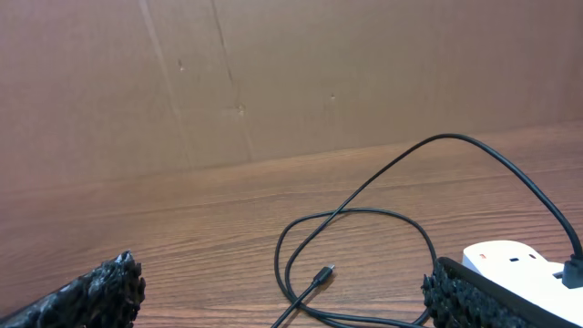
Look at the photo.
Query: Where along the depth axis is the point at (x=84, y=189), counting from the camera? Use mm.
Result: approximately 699 mm
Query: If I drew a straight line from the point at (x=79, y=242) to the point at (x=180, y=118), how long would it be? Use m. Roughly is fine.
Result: approximately 0.30 m
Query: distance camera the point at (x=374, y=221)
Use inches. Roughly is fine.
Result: approximately 16 in
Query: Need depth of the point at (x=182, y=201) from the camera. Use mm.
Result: approximately 553 mm
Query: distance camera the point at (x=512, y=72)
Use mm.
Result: approximately 534 mm
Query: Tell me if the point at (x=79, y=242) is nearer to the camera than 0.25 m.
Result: no
